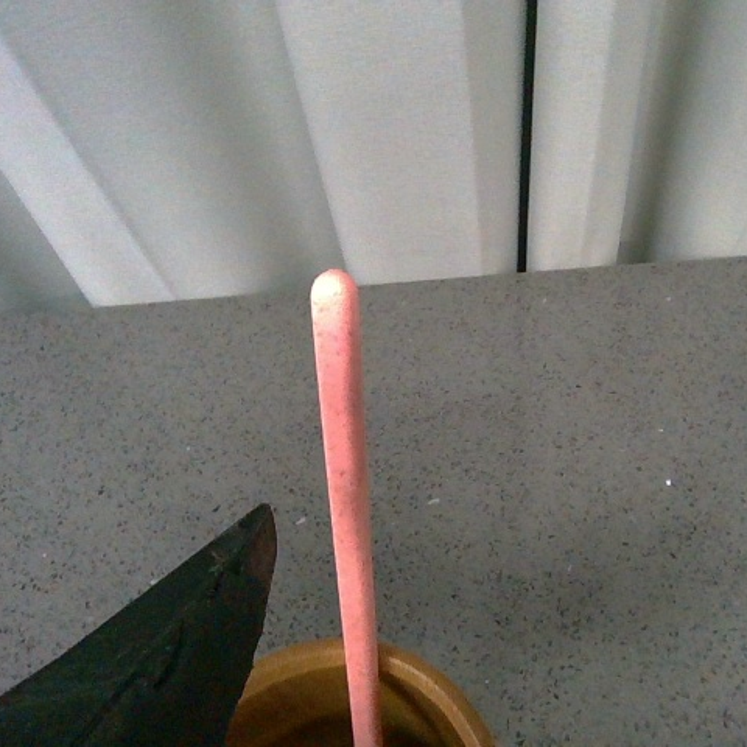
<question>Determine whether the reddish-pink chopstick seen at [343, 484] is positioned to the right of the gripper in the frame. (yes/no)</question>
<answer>No</answer>
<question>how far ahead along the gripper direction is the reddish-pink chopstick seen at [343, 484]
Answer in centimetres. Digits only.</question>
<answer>1.1</answer>
